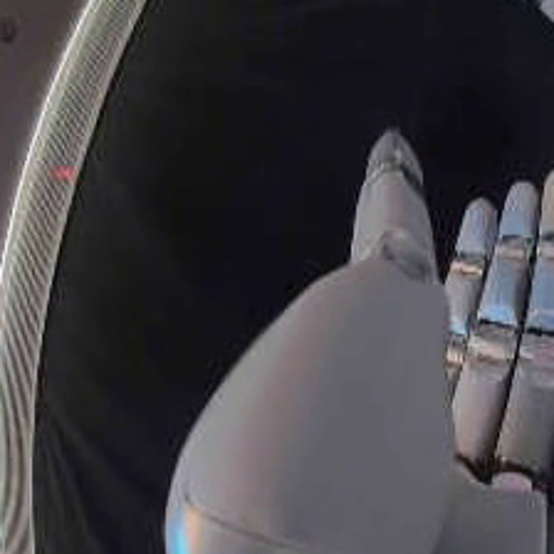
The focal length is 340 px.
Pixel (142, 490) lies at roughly 68.1 cm from the camera.
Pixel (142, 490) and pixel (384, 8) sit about 98.6 cm from each other.
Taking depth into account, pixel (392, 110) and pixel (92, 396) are 86.1 cm apart.
